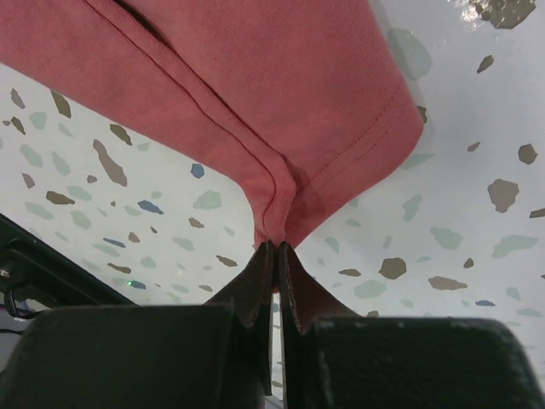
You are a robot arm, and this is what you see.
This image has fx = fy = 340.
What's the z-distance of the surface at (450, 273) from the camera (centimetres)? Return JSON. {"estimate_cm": 20}
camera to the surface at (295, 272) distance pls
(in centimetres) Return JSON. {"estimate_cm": 11}
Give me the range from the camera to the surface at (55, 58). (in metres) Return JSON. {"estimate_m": 0.14}
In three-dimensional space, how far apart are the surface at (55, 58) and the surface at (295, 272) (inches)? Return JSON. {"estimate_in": 5}
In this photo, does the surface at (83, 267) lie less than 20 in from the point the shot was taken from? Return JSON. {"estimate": true}
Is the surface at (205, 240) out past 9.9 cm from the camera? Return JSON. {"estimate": true}
